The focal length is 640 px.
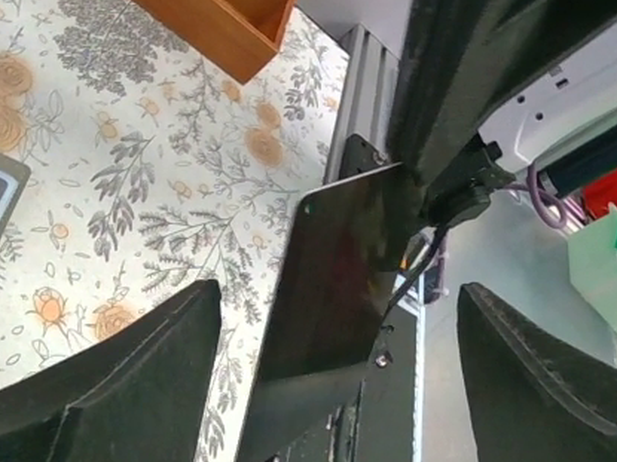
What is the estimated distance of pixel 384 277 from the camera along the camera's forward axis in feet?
0.55

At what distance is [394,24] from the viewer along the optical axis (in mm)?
770

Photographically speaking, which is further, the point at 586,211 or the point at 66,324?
the point at 586,211

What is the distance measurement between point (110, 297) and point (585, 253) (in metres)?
0.67

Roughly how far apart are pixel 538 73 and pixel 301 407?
0.10 meters

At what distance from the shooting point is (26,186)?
0.37 meters

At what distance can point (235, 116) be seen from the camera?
1.735 ft

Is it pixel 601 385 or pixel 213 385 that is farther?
pixel 213 385

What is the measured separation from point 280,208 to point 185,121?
0.328ft

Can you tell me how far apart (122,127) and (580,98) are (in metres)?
0.31

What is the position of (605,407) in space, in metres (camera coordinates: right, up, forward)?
(0.035, -0.021, 0.073)

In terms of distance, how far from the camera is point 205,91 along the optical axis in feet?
1.70

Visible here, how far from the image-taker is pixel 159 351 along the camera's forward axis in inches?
4.05

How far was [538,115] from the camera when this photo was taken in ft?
1.44

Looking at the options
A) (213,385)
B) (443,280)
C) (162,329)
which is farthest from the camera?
(443,280)

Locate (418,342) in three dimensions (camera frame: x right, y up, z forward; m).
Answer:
(0.094, -0.095, 0.543)

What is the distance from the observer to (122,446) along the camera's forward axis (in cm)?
8.7

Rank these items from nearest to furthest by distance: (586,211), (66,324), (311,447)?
(66,324) < (311,447) < (586,211)

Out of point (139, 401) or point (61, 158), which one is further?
point (61, 158)

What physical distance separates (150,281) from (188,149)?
0.12 m

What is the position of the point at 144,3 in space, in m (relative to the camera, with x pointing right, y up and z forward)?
(-0.130, 0.182, 0.511)

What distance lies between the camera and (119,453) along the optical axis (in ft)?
0.28

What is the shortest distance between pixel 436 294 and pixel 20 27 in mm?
404
